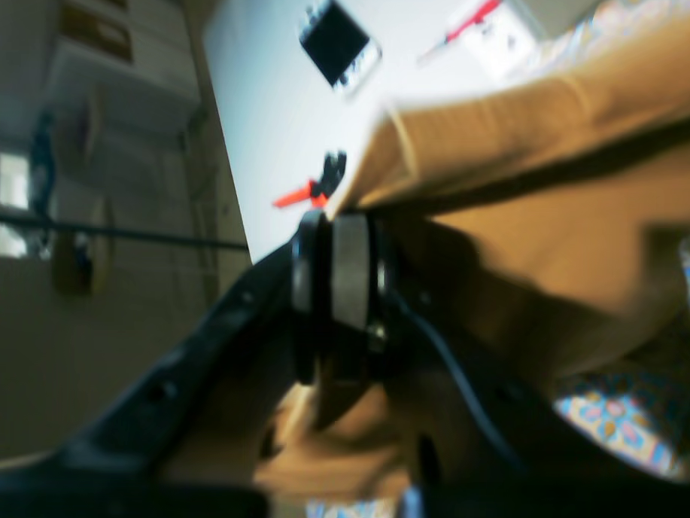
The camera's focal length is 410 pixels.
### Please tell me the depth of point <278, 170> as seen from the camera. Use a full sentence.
Point <278, 170> lies at roughly 36.5 in from the camera.

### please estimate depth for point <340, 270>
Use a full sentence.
The camera sees point <340, 270> at a depth of 3.7 in.

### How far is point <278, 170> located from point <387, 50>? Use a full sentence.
Measured in 3D, the distance from point <278, 170> to point <387, 50> is 14.0 in.

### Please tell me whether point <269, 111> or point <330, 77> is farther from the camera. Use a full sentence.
Between point <330, 77> and point <269, 111>, the one that lies farther from the camera is point <269, 111>.

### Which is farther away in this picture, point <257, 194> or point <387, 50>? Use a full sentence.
Out of point <257, 194> and point <387, 50>, the one further from the camera is point <257, 194>.

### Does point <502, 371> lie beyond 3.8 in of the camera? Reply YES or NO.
NO

